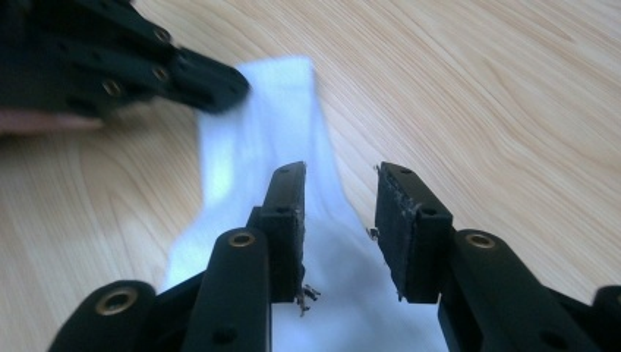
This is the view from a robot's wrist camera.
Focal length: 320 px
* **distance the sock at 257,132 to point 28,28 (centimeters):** 10.0
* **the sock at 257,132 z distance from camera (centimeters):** 17.8
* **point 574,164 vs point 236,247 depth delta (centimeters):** 10.6
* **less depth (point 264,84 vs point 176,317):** point 176,317
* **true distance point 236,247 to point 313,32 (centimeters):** 18.6
